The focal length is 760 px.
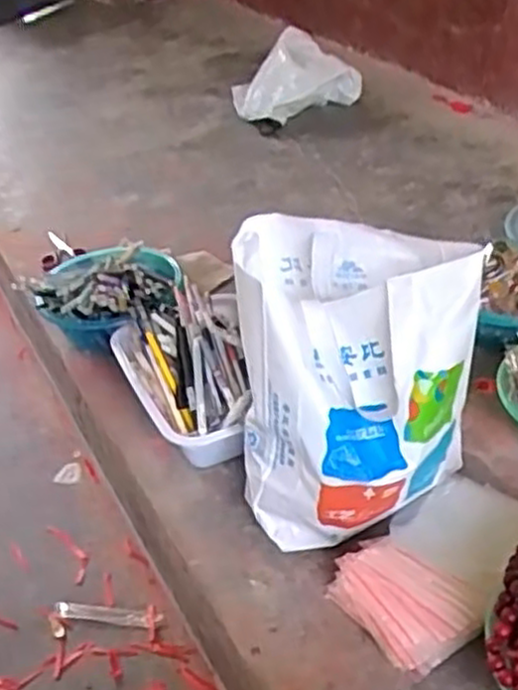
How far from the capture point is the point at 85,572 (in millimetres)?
1095

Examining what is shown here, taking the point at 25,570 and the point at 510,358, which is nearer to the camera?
the point at 510,358

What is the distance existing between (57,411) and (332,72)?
3.511 ft

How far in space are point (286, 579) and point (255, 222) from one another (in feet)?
1.261

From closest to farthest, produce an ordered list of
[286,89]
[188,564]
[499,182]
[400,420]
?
[400,420], [188,564], [499,182], [286,89]

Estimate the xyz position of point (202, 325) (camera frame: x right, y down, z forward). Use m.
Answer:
(-0.075, -0.026, 1.026)

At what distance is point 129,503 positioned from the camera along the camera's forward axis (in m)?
1.032

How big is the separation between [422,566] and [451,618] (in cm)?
5.8

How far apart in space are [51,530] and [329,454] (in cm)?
59.0

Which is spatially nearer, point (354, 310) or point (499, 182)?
point (354, 310)

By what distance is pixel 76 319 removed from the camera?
3.788 ft

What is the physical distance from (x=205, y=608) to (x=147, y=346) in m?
0.361

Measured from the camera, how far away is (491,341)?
1.079 m

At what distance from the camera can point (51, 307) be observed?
1176mm

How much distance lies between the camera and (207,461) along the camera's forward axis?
37.70 inches

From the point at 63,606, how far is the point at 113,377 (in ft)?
1.076

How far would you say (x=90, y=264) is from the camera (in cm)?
131.9

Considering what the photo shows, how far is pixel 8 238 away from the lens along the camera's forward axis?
1609 millimetres

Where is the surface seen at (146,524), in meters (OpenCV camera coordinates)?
(-0.147, 0.234, 0.985)

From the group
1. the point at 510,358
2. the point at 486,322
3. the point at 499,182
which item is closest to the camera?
the point at 510,358

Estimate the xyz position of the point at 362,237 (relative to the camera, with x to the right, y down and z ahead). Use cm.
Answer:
(10.5, -10.8, 77.6)

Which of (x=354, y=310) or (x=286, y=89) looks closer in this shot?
(x=354, y=310)

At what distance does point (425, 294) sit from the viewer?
703 millimetres
